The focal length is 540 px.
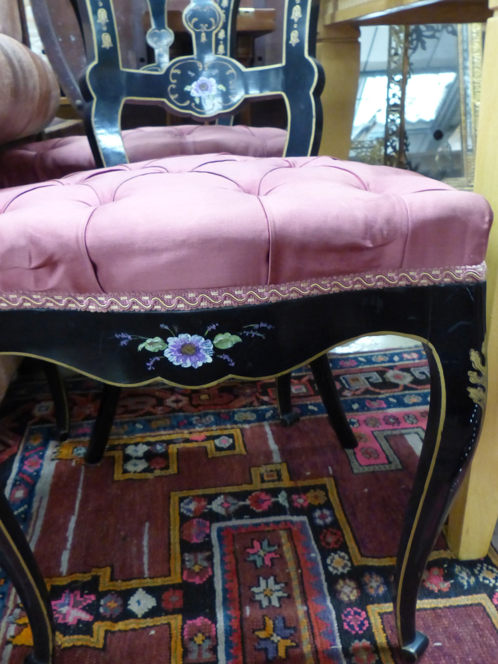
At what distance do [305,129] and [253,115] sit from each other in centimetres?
130

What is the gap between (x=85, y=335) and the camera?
45 centimetres

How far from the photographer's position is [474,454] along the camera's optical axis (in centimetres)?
56

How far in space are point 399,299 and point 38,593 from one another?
0.51 meters

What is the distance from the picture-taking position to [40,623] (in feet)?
2.01

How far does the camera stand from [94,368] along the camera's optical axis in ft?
1.52

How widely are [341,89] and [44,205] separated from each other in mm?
1046

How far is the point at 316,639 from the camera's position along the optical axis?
67 cm

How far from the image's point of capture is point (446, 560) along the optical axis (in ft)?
2.55

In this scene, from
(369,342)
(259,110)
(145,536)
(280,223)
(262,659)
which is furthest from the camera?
(259,110)

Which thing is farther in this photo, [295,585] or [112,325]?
[295,585]

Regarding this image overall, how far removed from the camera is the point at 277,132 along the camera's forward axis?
1.04 meters

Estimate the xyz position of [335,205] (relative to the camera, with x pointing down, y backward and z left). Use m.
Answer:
(-0.10, -0.43, -0.07)

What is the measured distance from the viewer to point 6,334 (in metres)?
0.46

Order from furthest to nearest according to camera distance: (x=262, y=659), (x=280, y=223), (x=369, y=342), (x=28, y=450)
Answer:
(x=369, y=342) → (x=28, y=450) → (x=262, y=659) → (x=280, y=223)

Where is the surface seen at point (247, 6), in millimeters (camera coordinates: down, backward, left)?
(-1166, -1895, 4)

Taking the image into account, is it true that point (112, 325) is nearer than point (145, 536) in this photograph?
Yes

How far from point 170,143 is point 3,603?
765mm

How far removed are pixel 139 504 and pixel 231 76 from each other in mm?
716

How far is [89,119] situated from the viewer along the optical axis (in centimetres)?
83

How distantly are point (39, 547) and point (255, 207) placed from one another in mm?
663

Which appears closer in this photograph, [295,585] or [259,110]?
[295,585]

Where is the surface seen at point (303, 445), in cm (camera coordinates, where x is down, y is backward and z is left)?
(21, -102, -10)
